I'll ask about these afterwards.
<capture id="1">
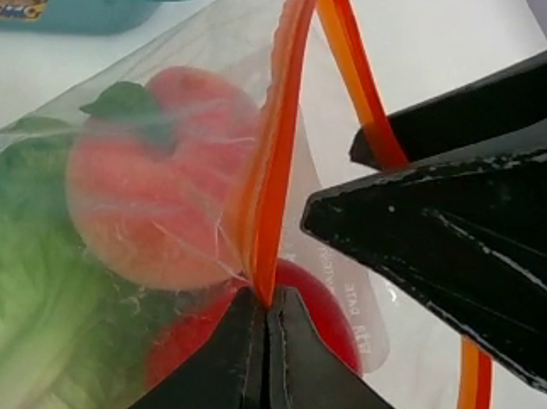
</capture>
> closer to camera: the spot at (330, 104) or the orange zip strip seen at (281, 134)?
The orange zip strip seen at (281, 134).
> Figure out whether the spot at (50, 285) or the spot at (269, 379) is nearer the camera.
The spot at (269, 379).
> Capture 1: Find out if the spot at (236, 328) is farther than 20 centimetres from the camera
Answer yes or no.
No.
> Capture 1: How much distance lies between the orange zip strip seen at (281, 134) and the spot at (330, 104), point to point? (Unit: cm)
34.2 centimetres.
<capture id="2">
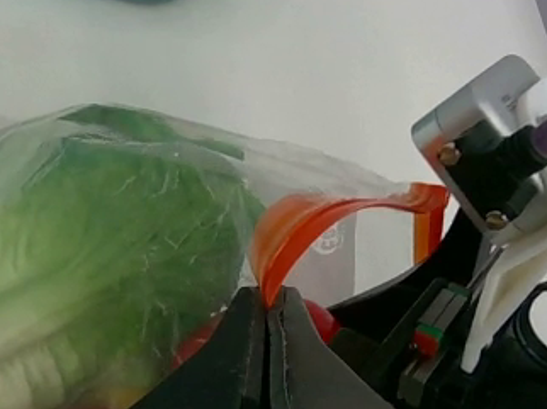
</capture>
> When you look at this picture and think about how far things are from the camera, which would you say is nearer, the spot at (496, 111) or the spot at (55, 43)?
The spot at (496, 111).
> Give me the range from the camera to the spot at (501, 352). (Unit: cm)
19.7 centimetres.
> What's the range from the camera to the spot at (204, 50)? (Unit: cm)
43.7 centimetres.
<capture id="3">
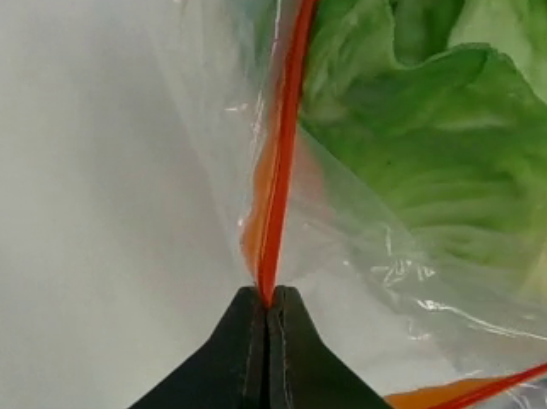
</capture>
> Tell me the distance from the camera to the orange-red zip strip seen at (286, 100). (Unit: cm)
15.7 centimetres.
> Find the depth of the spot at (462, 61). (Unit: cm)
14.2 centimetres.
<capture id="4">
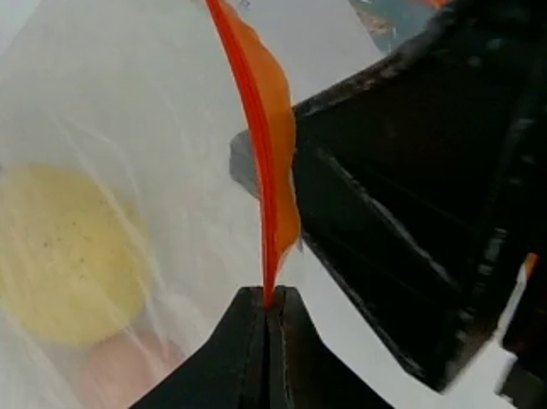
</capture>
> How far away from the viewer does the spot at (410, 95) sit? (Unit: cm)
11.8 centimetres.
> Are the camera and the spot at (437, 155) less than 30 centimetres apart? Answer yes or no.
Yes.
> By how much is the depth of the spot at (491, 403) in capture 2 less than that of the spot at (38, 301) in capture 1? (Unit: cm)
3.3 centimetres.
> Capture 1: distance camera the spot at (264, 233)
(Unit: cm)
14.2 centimetres.
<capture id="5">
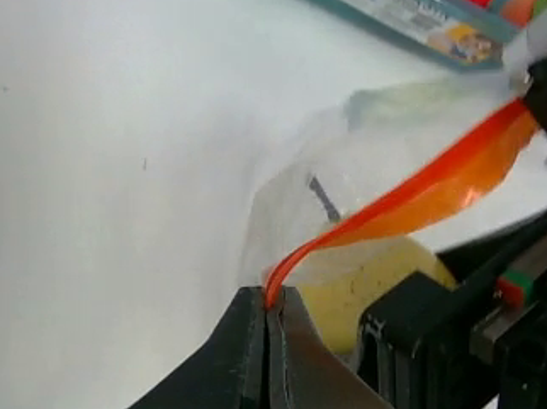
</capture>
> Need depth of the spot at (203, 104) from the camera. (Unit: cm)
40.8 centimetres.
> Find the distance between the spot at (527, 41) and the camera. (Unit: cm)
13.6 centimetres.
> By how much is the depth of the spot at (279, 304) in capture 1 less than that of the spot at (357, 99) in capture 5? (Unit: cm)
32.4 centimetres.
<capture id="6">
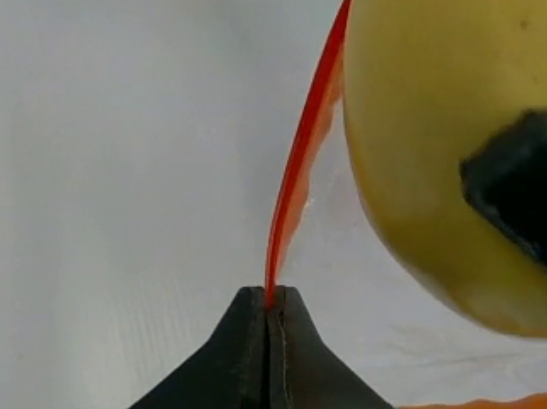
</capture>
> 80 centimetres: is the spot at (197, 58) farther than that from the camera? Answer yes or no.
No.
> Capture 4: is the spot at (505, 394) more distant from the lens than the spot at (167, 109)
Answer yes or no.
No.
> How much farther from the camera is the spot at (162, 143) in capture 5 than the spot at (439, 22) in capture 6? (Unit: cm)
29.8 centimetres.
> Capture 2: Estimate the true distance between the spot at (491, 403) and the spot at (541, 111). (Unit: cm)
8.5 centimetres.
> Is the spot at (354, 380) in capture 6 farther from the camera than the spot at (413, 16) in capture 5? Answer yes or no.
No.
